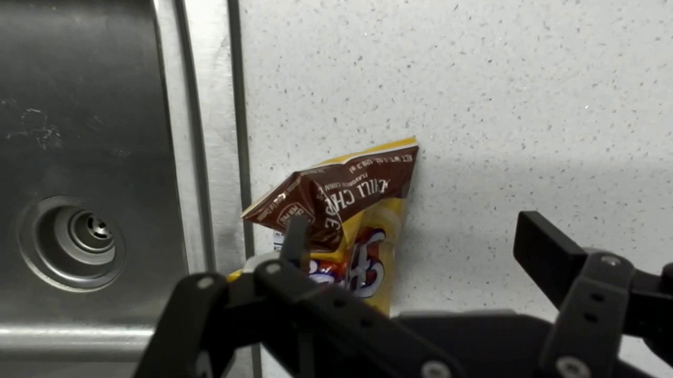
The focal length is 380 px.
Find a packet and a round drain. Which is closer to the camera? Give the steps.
Packet: pixel (349, 192), depth ≈ 22.0 cm
Round drain: pixel (69, 237), depth ≈ 44.6 cm
Compare the depths: 22.0 < 44.6
Closer to the camera: packet
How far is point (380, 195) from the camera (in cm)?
23.1
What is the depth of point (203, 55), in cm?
23.6
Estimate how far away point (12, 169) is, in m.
0.394
